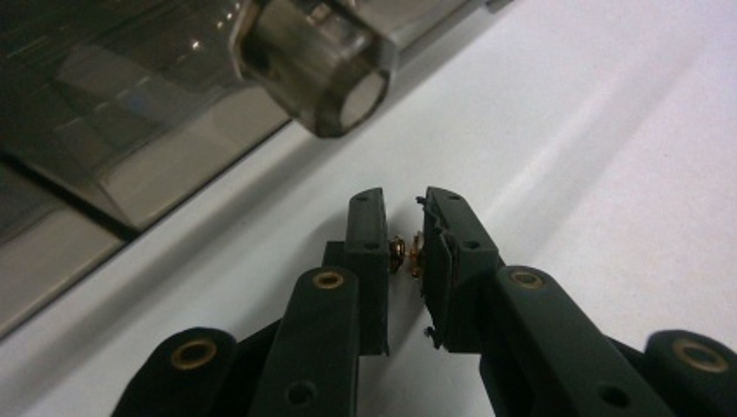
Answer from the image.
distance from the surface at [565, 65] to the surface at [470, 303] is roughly 11.5 cm
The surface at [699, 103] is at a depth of 13.5 cm.
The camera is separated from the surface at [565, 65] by 14.2 cm.
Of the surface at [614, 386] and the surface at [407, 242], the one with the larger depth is the surface at [407, 242].
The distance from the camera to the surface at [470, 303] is 7.2 cm.
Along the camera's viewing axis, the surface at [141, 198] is 11.6 cm out.
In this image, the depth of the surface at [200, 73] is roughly 12.7 cm.
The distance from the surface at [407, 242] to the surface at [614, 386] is 5.9 cm.
